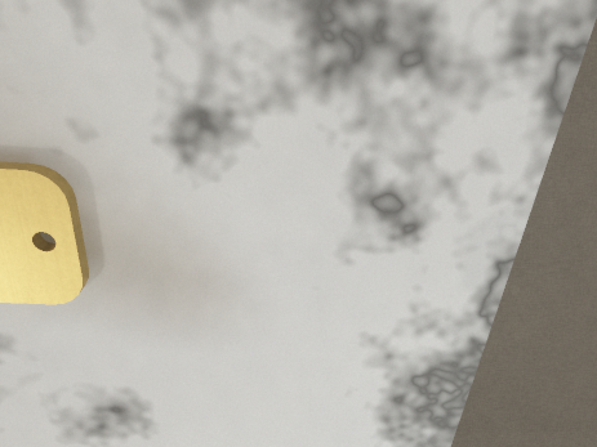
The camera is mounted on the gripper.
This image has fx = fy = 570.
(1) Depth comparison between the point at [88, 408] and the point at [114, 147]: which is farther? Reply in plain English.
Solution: Of the point at [88, 408] and the point at [114, 147], the one with the larger depth is the point at [88, 408].
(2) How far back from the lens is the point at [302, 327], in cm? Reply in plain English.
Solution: The distance between the lens and the point at [302, 327] is 11.7 cm.
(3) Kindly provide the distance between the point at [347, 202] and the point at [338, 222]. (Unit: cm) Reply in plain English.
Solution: distance from the point at [347, 202] to the point at [338, 222] is roughly 0.4 cm
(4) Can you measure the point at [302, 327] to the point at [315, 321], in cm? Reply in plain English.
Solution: The point at [315, 321] lies at a distance from the point at [302, 327] of about 0.3 cm.
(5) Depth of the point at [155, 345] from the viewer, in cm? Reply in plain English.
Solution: The distance from the camera to the point at [155, 345] is 12.1 cm.
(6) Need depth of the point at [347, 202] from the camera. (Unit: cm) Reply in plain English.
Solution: From where the picture was taken, the point at [347, 202] is about 10.3 cm away.
